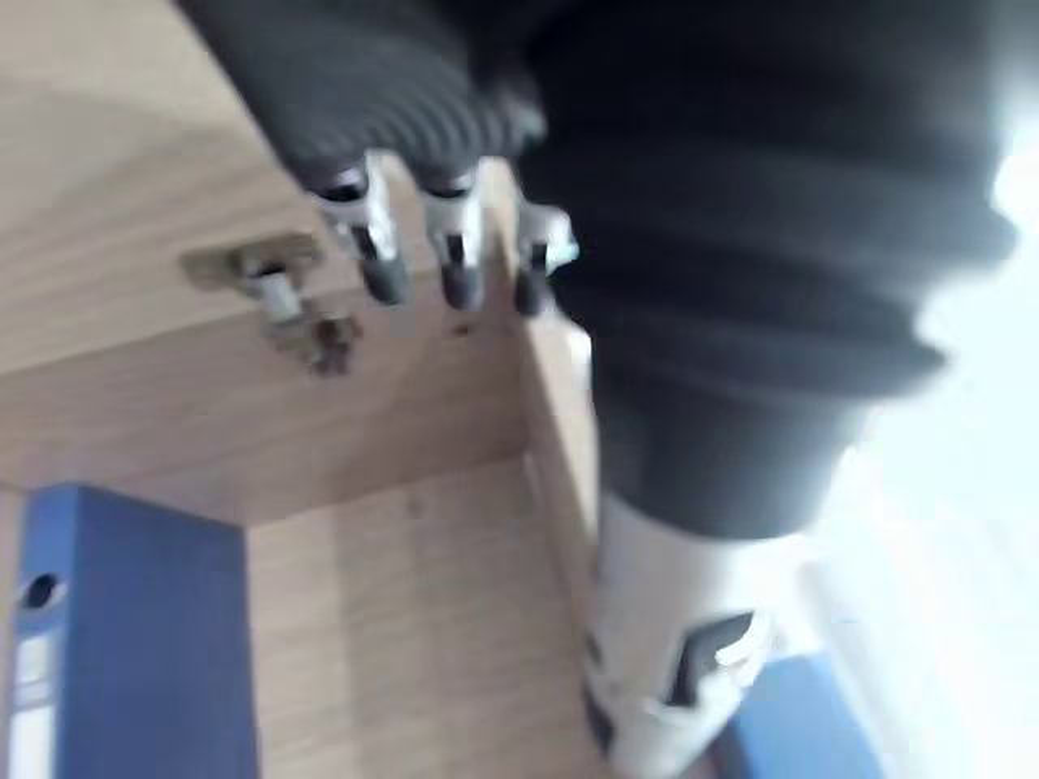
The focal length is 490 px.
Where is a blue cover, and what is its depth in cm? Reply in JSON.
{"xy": [132, 688], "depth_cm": 33.5}
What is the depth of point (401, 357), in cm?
29.6
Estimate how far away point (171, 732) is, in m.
0.36
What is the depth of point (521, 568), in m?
0.47
